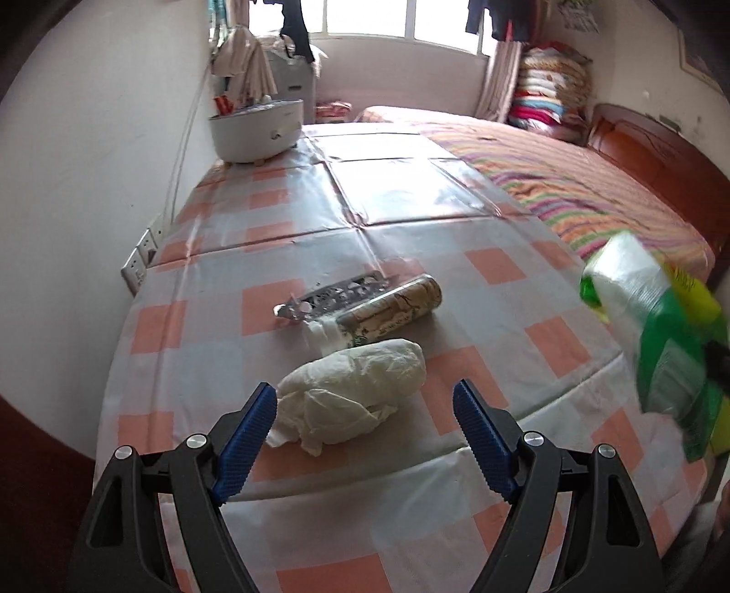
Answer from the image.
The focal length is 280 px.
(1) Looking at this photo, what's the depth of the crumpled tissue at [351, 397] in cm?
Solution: 14.3cm
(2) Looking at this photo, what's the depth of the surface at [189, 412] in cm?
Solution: 15.4cm
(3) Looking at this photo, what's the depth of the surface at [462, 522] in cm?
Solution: 11.6cm
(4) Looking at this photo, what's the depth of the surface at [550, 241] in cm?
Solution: 32.2cm
